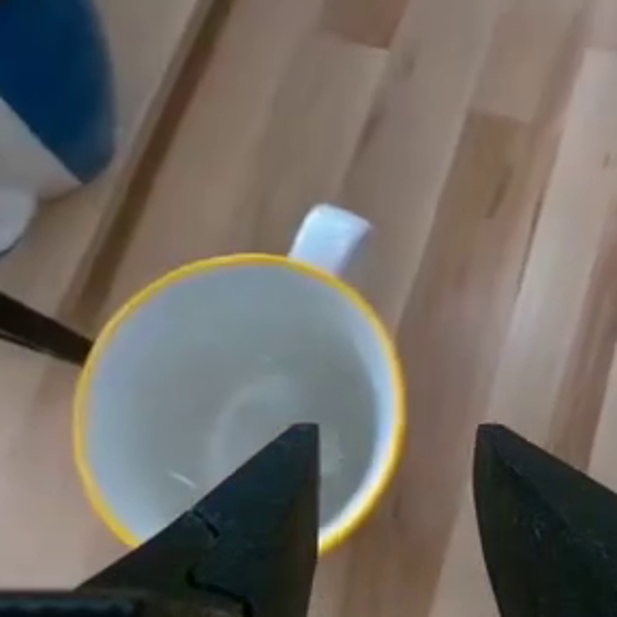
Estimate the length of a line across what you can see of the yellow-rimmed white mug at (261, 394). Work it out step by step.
Real size ~ 8.6 cm
Edges: (73, 440), (400, 361)
Size in the image = sqrt((400 - 73)**2 + (440 - 361)**2) = 336 px
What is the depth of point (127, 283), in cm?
30.0
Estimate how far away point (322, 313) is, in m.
0.20
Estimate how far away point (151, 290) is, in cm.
18.6
